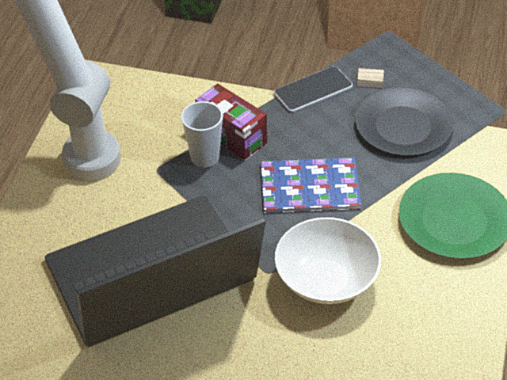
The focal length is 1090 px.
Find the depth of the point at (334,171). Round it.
2.0 m
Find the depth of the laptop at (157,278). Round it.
1.7 m
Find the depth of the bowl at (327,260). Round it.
1.9 m
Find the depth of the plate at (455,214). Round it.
2.0 m
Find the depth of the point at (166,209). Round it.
2.0 m
